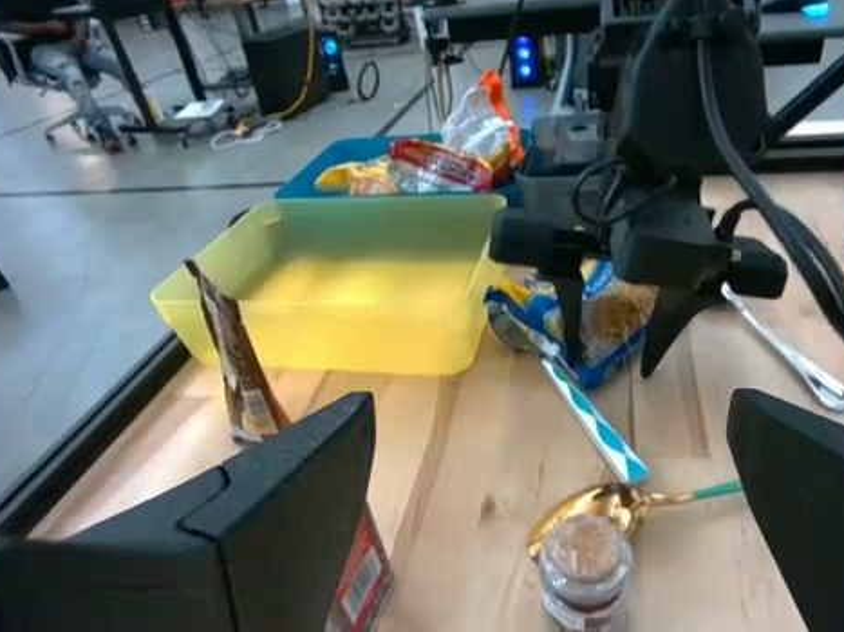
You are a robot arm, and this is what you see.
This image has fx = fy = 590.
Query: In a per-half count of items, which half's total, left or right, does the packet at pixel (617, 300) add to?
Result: right
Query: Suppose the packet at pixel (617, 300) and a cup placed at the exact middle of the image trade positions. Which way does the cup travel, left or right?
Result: right
